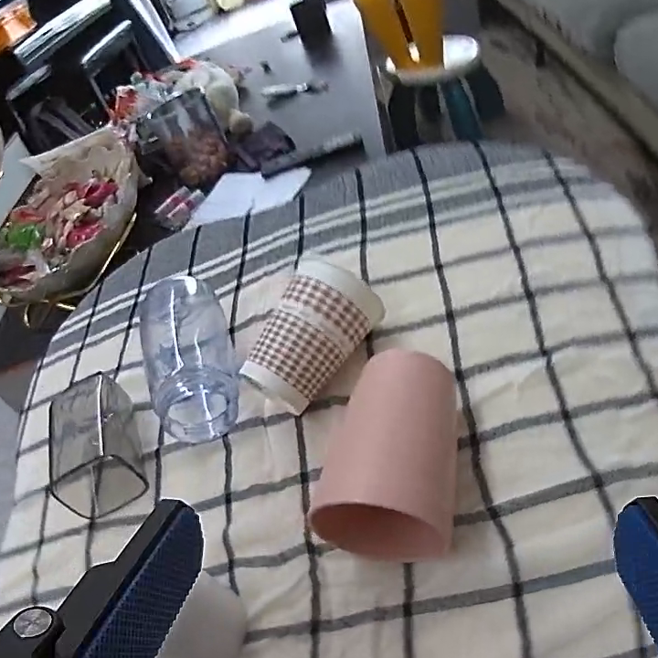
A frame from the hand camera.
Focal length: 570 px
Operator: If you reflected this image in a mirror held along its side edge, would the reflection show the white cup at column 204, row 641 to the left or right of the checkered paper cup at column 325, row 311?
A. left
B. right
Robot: B.
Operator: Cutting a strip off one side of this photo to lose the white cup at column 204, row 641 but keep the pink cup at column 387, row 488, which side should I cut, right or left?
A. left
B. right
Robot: A.
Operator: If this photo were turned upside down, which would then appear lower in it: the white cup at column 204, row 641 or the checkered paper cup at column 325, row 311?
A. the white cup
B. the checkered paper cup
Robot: B.
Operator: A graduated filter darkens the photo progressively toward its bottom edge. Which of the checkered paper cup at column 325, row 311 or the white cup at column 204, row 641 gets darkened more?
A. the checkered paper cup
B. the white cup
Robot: B.
